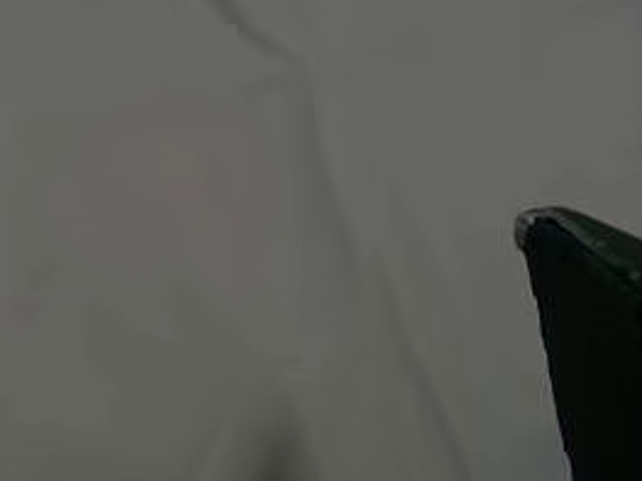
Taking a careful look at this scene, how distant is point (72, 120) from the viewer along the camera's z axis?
10.04 inches

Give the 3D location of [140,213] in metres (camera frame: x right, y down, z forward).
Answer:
(-0.044, -0.007, 0.239)

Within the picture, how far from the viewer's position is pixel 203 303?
0.23 meters

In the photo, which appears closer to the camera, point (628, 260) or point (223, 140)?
point (628, 260)

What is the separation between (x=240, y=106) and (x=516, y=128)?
0.231ft

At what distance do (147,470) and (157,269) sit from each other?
0.05 m

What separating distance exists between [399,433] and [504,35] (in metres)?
0.12

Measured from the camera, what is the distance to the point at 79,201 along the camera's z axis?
240mm

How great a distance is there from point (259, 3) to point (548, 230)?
19.3 cm

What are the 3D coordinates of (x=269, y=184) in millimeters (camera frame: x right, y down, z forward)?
(-13, -14, 247)

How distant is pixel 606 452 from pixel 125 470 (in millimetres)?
132

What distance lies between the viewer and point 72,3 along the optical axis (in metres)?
0.28

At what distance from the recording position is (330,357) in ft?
0.74

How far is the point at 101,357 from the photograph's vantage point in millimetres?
218

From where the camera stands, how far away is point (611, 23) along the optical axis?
0.933ft

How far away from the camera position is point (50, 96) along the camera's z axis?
10.24 inches

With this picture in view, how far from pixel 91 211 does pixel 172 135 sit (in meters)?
0.03

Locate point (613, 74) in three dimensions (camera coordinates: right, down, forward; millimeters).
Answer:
(76, -44, 272)

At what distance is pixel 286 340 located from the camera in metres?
0.23
